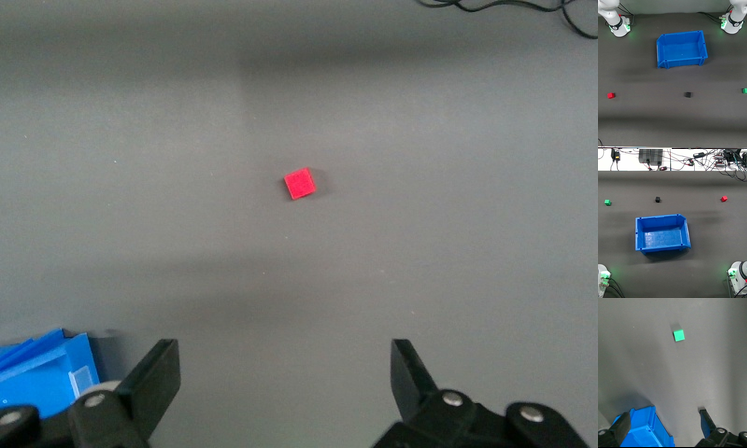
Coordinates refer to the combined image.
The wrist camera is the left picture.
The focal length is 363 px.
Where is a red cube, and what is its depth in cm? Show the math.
Pixel: (300, 183)
Edges: (287, 189), (313, 178)
Apparent span = √((313 - 287)² + (189 - 178)²) = 28 px
Real span ≈ 4.1 cm
Distance = focal length · real span / apparent span = 363 · 4.1 / 28 = 53.2 cm
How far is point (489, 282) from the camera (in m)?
0.571
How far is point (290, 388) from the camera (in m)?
0.622
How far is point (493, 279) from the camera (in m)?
0.570
